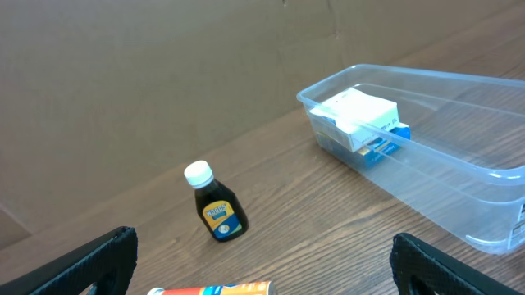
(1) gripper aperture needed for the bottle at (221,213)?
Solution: approximately 0.047 m
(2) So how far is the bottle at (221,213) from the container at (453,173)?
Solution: approximately 0.240 m
